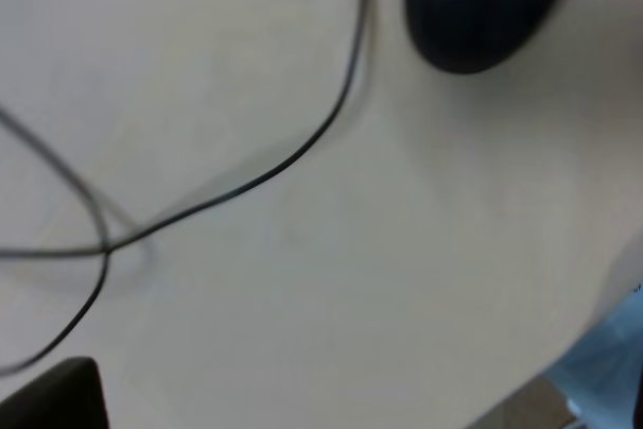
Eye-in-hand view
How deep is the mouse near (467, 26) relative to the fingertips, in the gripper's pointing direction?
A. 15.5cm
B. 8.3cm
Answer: A. 15.5cm
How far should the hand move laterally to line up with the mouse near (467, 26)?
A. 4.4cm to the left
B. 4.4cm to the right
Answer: B. 4.4cm to the right
